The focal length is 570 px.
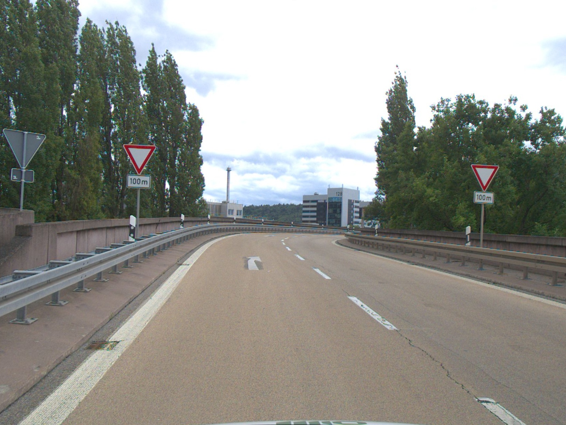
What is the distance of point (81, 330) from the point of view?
680 centimetres

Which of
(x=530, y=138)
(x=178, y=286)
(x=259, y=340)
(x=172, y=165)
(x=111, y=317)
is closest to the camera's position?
(x=259, y=340)

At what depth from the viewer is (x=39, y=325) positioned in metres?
7.00

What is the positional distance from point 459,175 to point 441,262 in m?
8.59

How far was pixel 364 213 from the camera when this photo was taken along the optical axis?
55.6 meters

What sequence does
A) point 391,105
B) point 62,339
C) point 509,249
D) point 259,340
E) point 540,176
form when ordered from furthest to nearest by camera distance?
1. point 391,105
2. point 540,176
3. point 509,249
4. point 259,340
5. point 62,339

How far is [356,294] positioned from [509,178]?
17093 mm

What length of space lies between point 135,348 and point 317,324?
2547 millimetres

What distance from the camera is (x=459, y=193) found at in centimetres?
2650

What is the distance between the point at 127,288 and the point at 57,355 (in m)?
4.68

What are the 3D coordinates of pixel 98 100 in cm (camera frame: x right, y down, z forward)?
(-1442, -833, 4483)

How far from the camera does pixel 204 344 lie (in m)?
6.55

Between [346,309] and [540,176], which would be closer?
[346,309]

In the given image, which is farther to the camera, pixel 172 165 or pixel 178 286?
pixel 172 165

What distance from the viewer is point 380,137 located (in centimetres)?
5573

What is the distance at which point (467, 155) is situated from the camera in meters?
27.4

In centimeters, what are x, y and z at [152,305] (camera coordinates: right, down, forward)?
(-208, 141, 918)

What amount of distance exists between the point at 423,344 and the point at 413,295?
4.34 metres

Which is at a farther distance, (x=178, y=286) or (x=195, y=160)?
(x=195, y=160)

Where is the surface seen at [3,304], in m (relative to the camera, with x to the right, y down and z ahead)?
(-2.73, 0.85, 5.62)

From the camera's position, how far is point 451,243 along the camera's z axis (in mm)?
21819

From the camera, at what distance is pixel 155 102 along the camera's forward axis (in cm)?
5854

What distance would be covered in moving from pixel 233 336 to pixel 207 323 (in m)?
0.82
